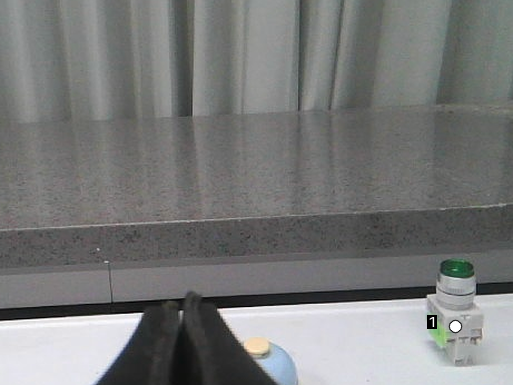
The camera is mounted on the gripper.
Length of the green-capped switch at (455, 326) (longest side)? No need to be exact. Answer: At full length, the green-capped switch at (455, 326) measures close to 3in.
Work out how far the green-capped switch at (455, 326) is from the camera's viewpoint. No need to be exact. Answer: In camera coordinates, the green-capped switch at (455, 326) has a depth of 17in.
